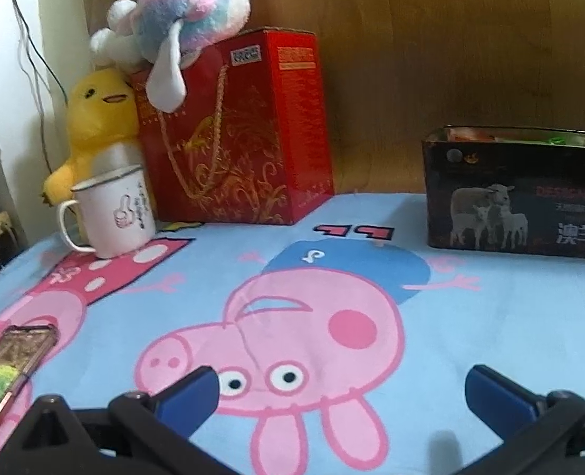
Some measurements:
The range from the camera to the black box seen at (x=549, y=216) is 236 mm.
The real-world distance between the surface at (x=248, y=195) and the black box seen at (x=549, y=216) is approximately 285 mm.
The estimated depth of the surface at (x=248, y=195) from the camera is 408 mm.
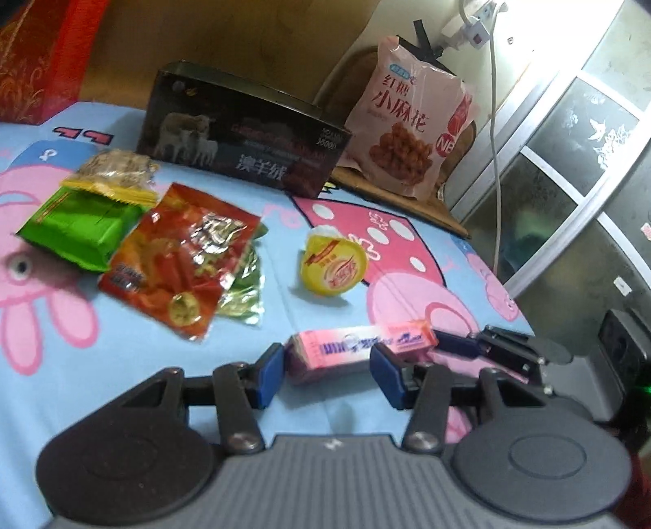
The range from the camera to the green packet seen at (x=77, y=228) is 117 mm.
The real-world distance between the wooden seat seen at (x=405, y=202) and the yellow-lidded cup seen at (x=333, y=264) is approximately 299 mm.
The estimated depth of the blue cartoon-print sheet seen at (x=122, y=366) from the camera is 111 mm.
